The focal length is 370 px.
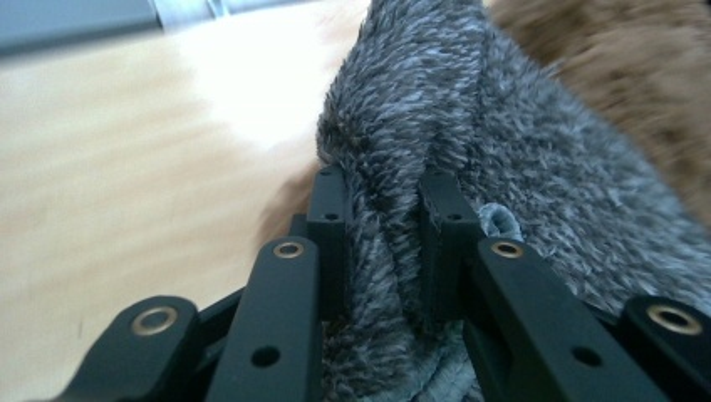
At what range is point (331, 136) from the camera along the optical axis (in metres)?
0.12

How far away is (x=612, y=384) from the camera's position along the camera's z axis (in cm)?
4.6

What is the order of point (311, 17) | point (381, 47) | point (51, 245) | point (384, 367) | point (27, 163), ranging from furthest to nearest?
1. point (311, 17)
2. point (27, 163)
3. point (51, 245)
4. point (381, 47)
5. point (384, 367)

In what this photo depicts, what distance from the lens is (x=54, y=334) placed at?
0.619 ft

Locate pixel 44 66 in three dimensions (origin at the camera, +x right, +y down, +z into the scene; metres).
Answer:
(-0.285, -0.124, 0.331)

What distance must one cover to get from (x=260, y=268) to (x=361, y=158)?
48 millimetres

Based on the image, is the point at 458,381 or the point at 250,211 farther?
the point at 250,211

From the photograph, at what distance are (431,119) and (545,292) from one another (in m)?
0.06

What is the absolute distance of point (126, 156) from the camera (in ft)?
0.87

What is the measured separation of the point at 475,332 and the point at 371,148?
5.5cm

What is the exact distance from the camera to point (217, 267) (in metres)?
0.22

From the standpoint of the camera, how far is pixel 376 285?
0.09 metres

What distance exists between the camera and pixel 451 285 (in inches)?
3.37

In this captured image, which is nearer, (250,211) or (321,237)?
(321,237)

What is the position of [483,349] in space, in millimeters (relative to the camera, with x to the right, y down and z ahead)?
(25, 29, 71)

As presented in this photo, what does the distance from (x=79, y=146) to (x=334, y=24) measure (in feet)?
0.89

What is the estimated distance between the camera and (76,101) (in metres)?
0.30
